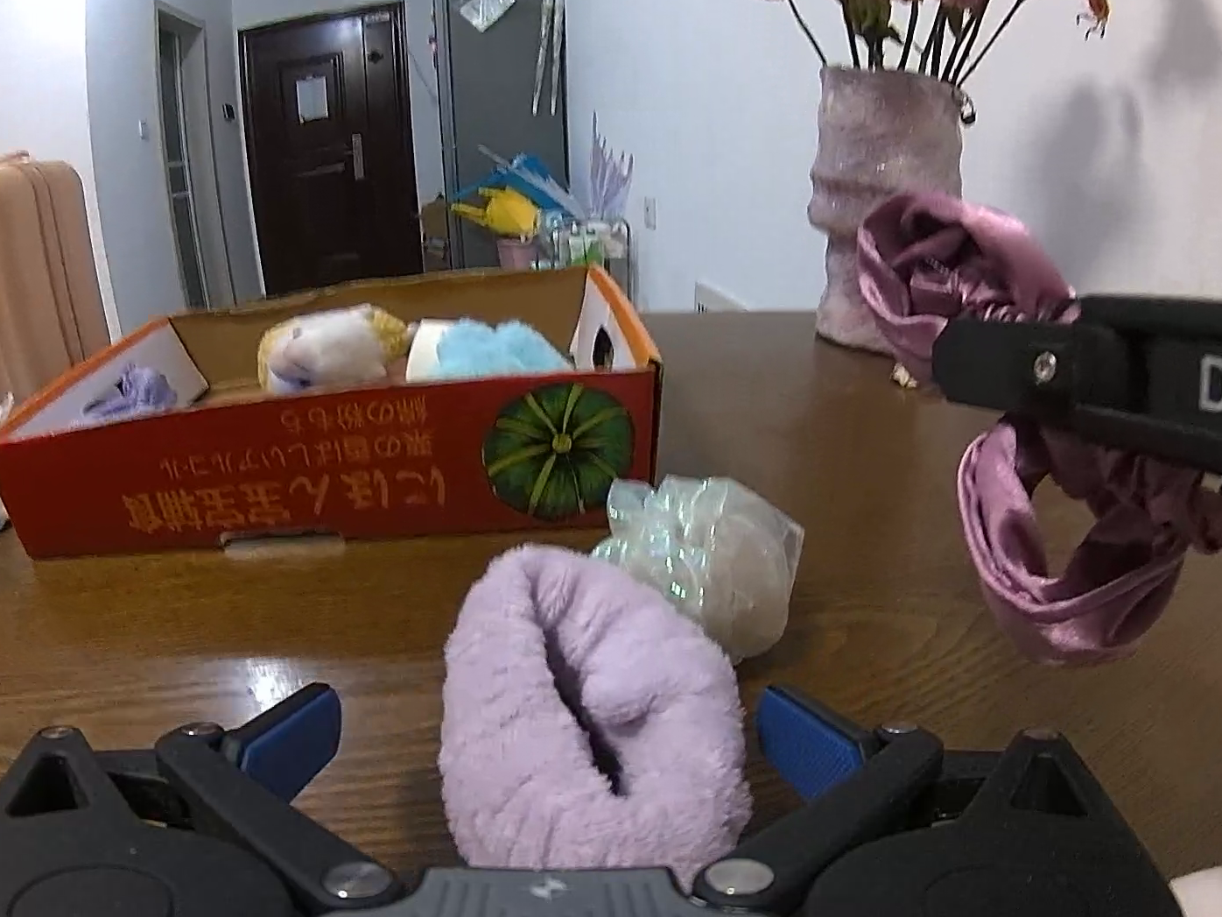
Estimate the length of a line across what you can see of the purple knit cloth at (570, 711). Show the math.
True size: about 5.9 cm
Edges: (444, 699), (742, 729)
Size in the image = sqrt((742 - 444)^2 + (729 - 699)^2) = 300 px
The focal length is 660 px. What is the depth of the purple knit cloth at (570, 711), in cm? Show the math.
Distance = focal length * true size / size in the image = 660 * 5.9 / 300 = 13.0 cm
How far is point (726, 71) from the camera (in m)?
1.062
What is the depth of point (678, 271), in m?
1.563
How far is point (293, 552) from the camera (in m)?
0.267
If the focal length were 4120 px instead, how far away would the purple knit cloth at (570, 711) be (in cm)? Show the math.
Distance = focal length * true size / size in the image = 4120 * 5.9 / 300 = 81.0 cm
